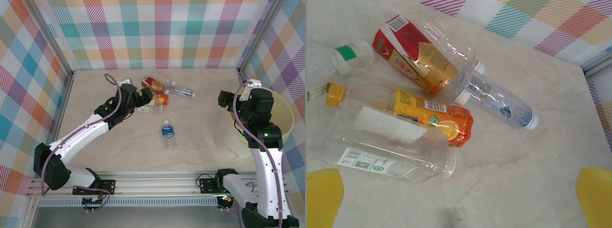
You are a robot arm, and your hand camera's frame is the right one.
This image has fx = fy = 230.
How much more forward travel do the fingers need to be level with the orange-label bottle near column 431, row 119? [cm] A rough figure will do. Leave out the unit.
21
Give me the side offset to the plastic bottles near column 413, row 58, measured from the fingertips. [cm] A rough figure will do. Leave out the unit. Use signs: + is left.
7
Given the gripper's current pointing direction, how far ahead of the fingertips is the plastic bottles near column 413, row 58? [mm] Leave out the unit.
284
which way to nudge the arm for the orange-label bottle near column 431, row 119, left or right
left
